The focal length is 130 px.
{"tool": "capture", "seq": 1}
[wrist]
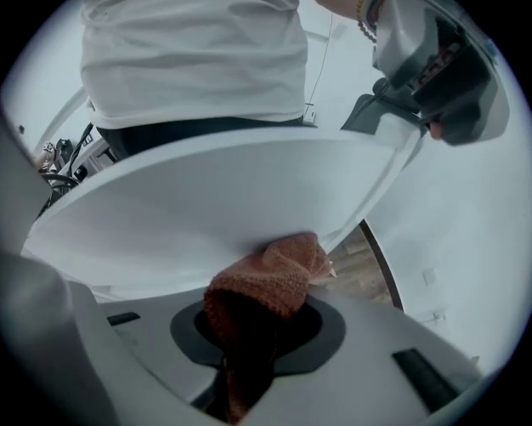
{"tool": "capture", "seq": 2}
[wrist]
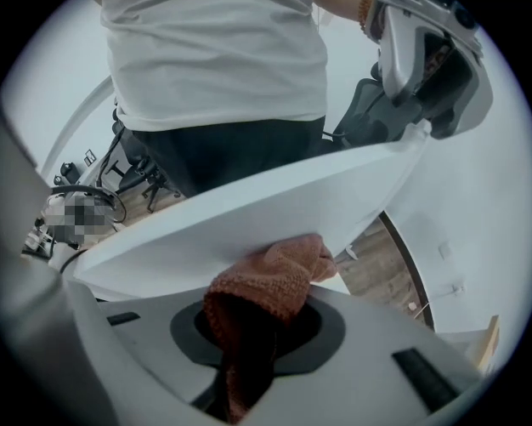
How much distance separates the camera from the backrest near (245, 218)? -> 5.3 cm
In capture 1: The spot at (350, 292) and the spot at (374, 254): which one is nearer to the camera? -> The spot at (350, 292)
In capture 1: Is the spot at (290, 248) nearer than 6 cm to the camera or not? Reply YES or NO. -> NO
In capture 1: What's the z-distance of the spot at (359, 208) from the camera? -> 10.3 cm
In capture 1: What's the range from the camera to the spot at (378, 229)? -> 79.6 cm
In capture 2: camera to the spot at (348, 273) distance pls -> 71.3 cm
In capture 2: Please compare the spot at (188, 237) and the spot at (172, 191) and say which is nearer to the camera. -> The spot at (188, 237)
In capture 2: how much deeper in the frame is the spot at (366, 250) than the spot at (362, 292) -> 12.8 cm
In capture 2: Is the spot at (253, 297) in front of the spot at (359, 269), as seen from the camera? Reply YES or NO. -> YES
